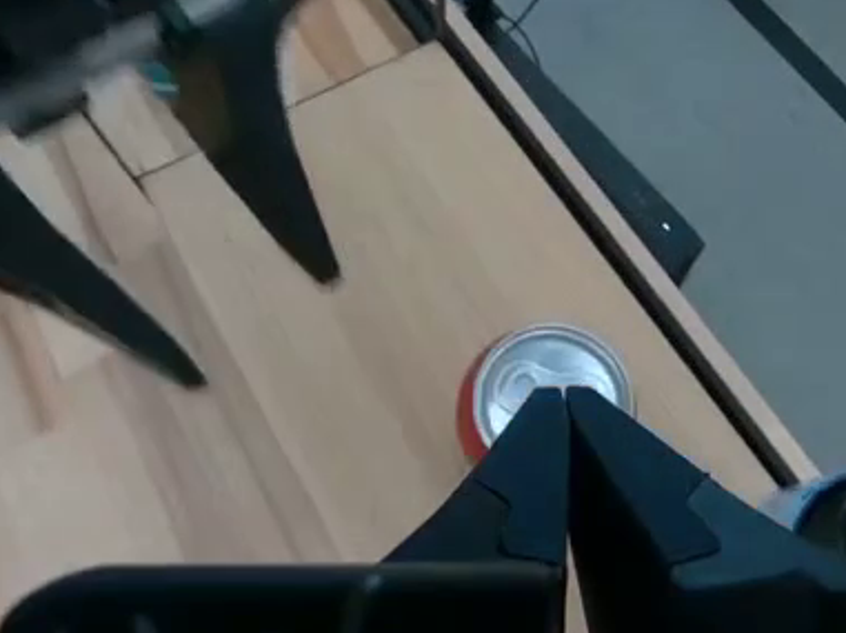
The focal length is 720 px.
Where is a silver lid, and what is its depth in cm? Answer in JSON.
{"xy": [560, 356], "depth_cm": 25.5}
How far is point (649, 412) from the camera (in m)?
0.370
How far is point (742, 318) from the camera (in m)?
1.358
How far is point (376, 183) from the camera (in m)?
0.410
